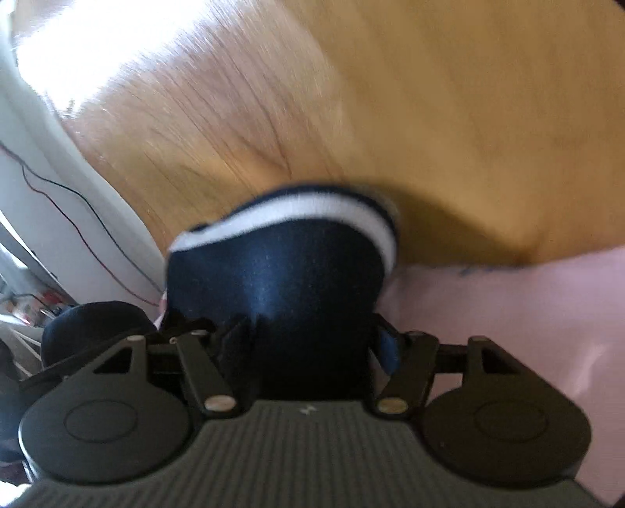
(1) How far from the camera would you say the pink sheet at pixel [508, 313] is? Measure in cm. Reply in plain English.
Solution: About 16 cm from the camera.
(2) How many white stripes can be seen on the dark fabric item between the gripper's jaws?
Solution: There is one white stripe on it.
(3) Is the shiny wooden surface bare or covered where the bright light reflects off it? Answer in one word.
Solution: Bare
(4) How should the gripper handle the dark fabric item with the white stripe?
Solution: Grip the fabric gently but firmly and lift it slowly so it doesn't snag or slip.
